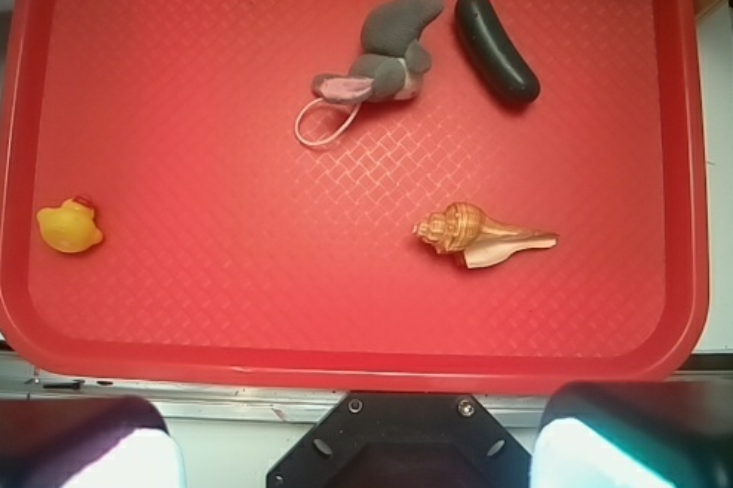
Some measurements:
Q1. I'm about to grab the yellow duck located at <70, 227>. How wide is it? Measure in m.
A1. Just about 0.034m.

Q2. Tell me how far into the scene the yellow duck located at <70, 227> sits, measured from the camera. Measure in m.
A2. Its depth is about 0.285m.

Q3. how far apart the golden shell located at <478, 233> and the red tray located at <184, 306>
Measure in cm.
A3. Looks like 17.9cm.

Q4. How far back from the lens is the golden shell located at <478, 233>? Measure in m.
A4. Roughly 0.280m from the viewpoint.

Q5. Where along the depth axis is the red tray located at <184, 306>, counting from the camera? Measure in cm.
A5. Looks like 29.6cm.

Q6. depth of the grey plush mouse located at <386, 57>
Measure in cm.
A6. 27.7cm.

